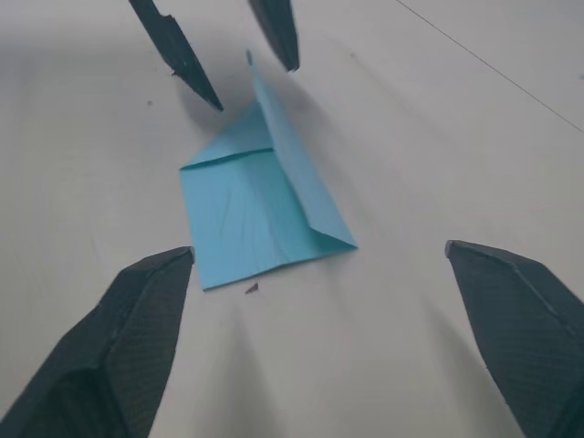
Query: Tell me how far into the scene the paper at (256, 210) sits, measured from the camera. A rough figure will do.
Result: Approx. 0.17m.
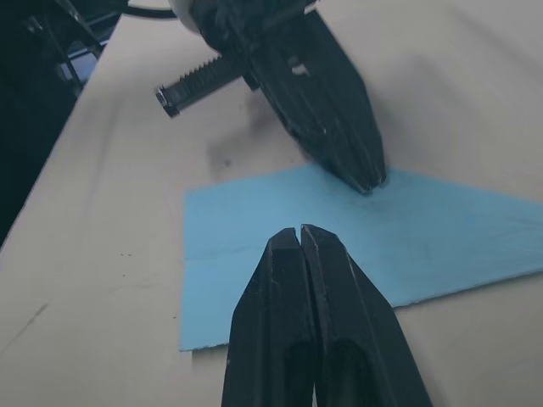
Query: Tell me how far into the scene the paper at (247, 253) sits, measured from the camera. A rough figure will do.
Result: Approx. 0.13m.
